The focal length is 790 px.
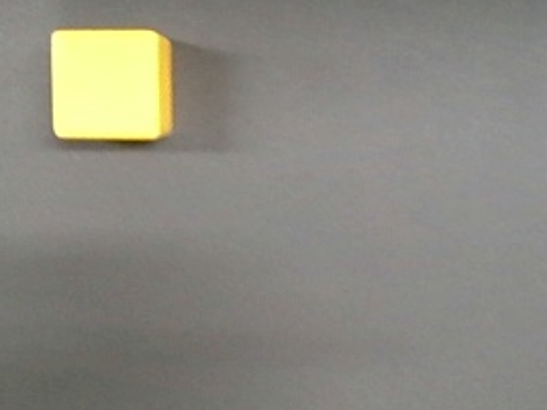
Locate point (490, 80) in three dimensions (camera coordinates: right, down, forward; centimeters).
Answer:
(11.2, -6.4, 41.6)

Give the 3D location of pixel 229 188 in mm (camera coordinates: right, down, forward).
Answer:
(-24, -9, 422)

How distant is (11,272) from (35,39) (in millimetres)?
127

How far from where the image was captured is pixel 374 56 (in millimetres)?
414

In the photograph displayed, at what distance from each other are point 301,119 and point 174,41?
7.7cm

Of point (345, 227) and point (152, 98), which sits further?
point (345, 227)

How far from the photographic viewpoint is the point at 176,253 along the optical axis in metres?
0.43

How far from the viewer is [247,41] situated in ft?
1.35

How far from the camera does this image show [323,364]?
0.44m

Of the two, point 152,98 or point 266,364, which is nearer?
point 152,98

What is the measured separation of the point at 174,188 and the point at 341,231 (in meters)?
0.09

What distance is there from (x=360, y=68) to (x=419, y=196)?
0.245 ft

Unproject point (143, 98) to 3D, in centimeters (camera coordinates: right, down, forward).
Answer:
(-6.0, -4.9, 36.2)

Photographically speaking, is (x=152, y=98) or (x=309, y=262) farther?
(x=309, y=262)

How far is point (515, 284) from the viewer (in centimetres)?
43.2

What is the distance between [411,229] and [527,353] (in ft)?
0.31

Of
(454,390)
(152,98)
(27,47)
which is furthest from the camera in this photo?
(454,390)

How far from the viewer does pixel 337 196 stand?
42.4cm

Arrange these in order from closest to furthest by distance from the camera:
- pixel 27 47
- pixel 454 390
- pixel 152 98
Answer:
pixel 152 98
pixel 27 47
pixel 454 390

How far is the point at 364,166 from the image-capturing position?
42.1 centimetres

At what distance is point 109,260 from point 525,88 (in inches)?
9.36

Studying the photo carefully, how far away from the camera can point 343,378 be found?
43.7cm

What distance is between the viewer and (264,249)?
1.400 ft
